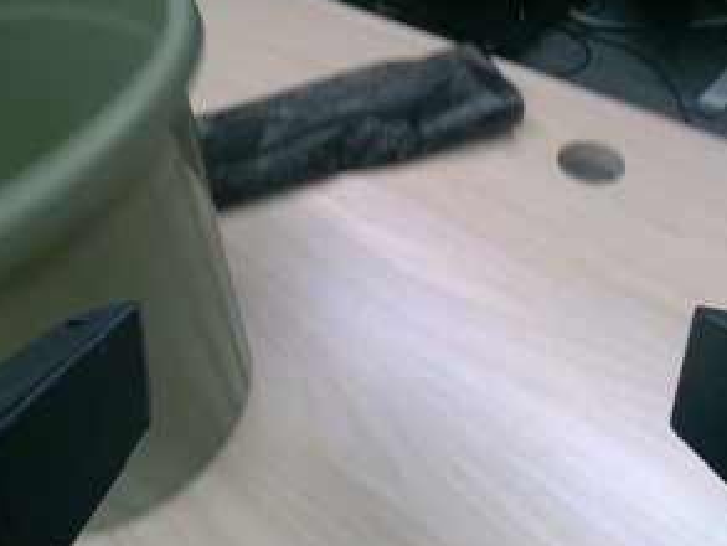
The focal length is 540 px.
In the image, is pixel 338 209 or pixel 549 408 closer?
pixel 549 408

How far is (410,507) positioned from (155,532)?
125 millimetres

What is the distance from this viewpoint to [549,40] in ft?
5.759

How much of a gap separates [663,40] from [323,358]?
188.5 centimetres

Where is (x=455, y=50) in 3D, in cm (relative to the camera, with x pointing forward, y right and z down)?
(45.6, 7.7, -18.7)

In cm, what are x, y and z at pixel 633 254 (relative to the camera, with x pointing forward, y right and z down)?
(35.3, 17.6, -1.2)

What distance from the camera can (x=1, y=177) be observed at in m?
0.282

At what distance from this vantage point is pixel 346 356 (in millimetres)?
315

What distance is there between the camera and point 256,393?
0.302 meters

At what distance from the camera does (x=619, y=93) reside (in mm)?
1566

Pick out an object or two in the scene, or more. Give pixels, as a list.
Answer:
- bin (18, 167)

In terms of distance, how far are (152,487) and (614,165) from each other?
0.376 meters

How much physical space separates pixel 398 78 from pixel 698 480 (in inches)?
13.79

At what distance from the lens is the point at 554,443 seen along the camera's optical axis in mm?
277

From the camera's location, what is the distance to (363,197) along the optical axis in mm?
401

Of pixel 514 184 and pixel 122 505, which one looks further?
pixel 514 184

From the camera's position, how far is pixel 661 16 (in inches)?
63.11
